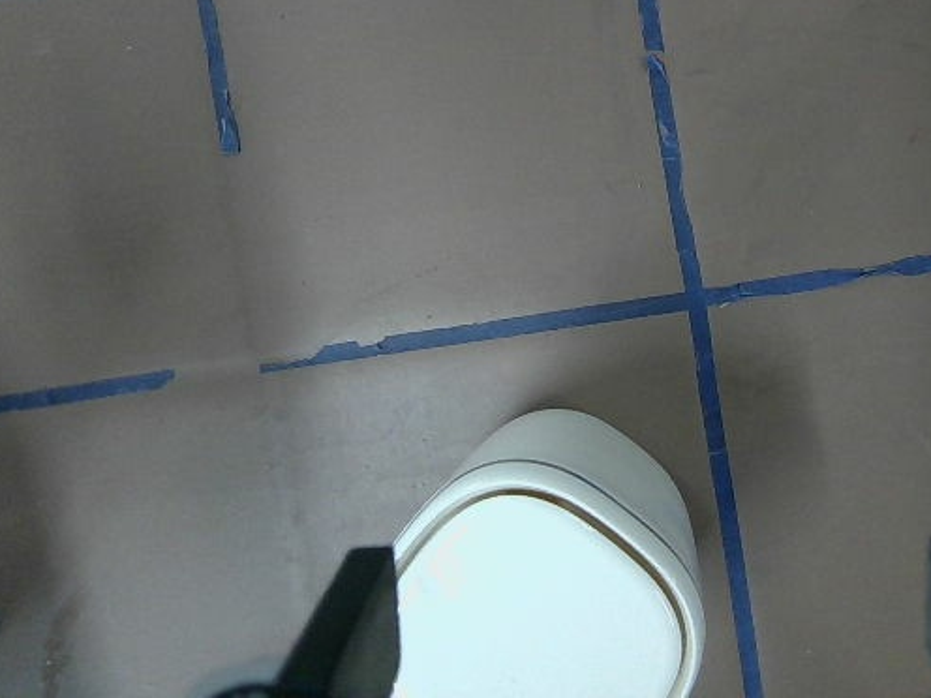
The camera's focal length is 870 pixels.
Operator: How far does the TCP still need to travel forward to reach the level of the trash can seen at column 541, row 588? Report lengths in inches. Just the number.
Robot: 6.8
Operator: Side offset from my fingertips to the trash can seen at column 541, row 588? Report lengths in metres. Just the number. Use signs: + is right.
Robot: -0.032
